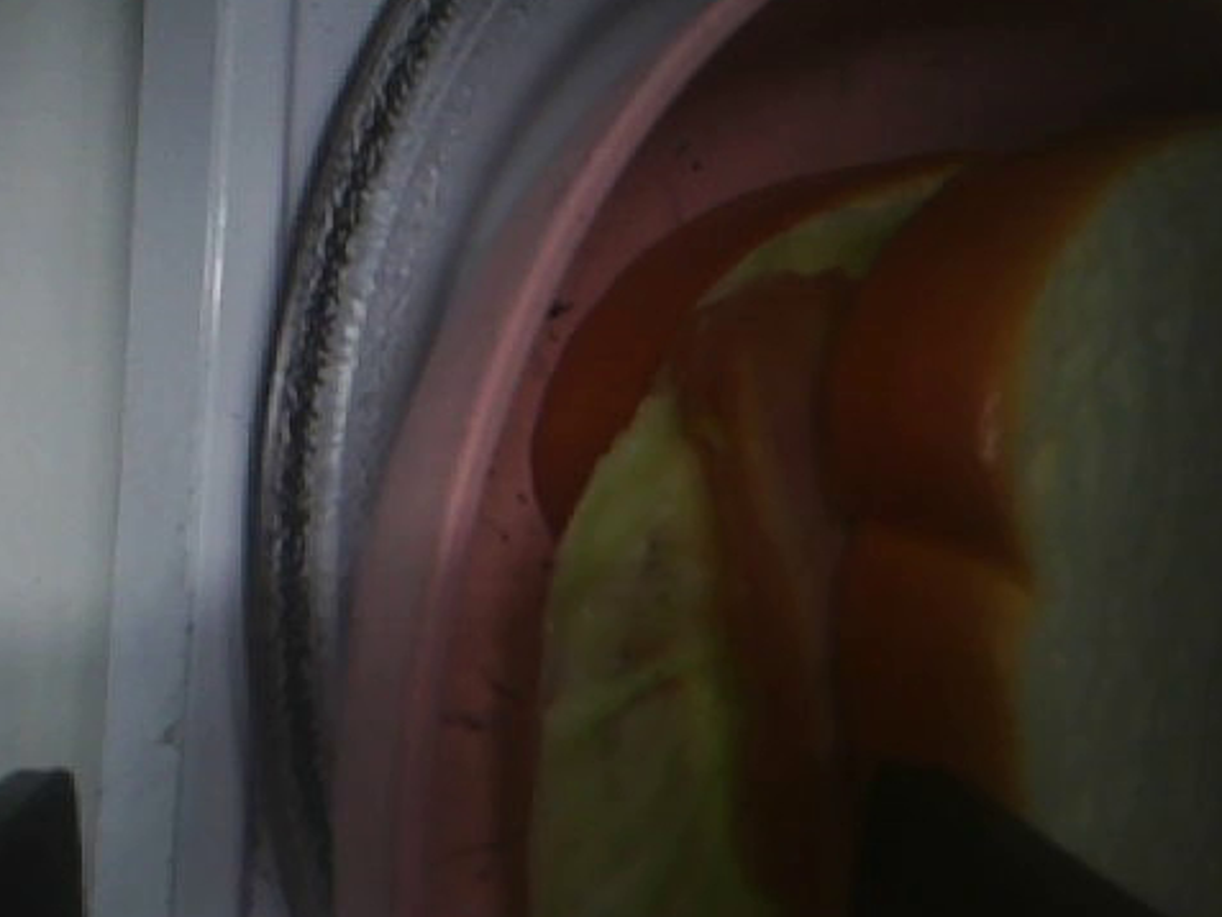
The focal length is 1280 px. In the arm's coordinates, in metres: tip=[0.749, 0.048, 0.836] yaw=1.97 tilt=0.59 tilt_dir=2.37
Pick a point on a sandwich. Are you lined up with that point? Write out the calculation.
Sandwich: pixel (808, 554)
Spot straight below the gripper: (339, 776)
Gap right in the picture ≈ 0.044 m
Gap up in the picture ≈ 0.025 m
Picture right, in the arm's axes = (cos(yaw), sin(yaw)) = (cos(1.97), sin(1.97)) = (-0.389, 0.921)
Picture up, in the arm's axes = (-sin(yaw), cos(yaw)) = (-0.921, -0.389)
Move = gap right × picture right + gap up × picture up = 0.044 × (-0.389, 0.921) + 0.025 × (-0.921, -0.389) = (-0.040, 0.031) m
Target = tip + move = (0.749, 0.048) + (-0.040, 0.031) = (0.709, 0.079) m
Length of the move = √((-0.040)² + 0.031²) = 0.051 m
Lined up (within 0.02 m)? 0.051 ≥ 0.02, so no
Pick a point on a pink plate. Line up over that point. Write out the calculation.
Pink plate: pixel (436, 728)
Spot straight below the gripper: (339, 776)
Gap right in the picture ≈ -0.007 m (measured in the arm's xy plane; from this camera angle, the point appears right of the landing spot)
Gap up in the picture ≈ 0.015 m
Picture right, in the arm's axes = (cos(yaw), sin(yaw)) = (cos(1.97), sin(1.97)) = (-0.389, 0.921)
Picture up, in the arm's axes = (-sin(yaw), cos(yaw)) = (-0.921, -0.389)
Move = gap right × picture right + gap up × picture up = -0.007 × (-0.389, 0.921) + 0.015 × (-0.921, -0.389) = (-0.011, -0.012) m
Target = tip + move = (0.749, 0.048) + (-0.011, -0.012) = (0.738, 0.036) m
Length of the move = √((-0.011)² + (-0.012)²) = 0.016 m
Lined up to begin with (within 0.02 m)? 0.016 < 0.02, so yes
